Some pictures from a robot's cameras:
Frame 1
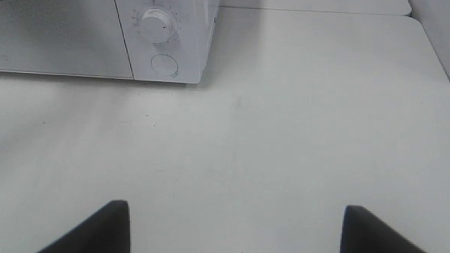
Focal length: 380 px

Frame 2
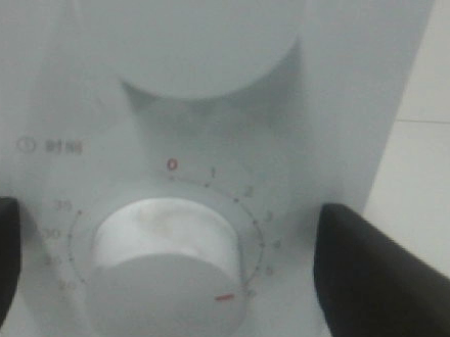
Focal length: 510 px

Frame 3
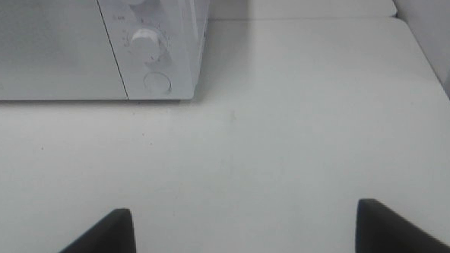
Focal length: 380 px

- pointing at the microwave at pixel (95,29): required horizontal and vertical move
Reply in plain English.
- Lining the jaws up with the microwave at pixel (95,29) requires a translation of 16.3 cm left and 2.3 cm up.
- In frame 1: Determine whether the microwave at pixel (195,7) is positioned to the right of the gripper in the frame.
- no
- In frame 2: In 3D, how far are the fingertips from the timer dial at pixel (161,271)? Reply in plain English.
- The straight-line distance between the gripper tips and the timer dial at pixel (161,271) is 1.1 cm.
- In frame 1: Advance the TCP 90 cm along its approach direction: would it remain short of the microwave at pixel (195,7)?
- no
